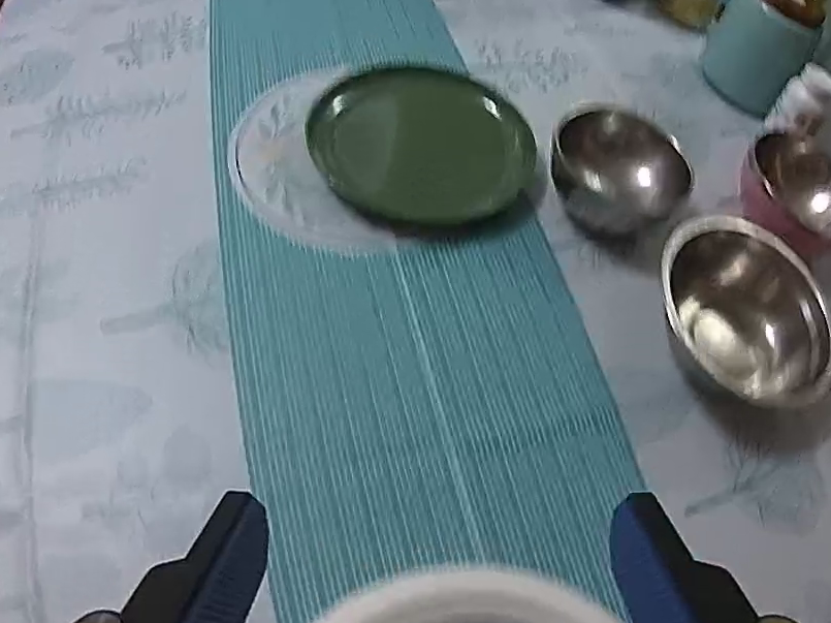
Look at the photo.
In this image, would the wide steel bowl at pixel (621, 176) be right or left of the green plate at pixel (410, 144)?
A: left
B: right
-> B
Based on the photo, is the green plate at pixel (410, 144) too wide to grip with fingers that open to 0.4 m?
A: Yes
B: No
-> B
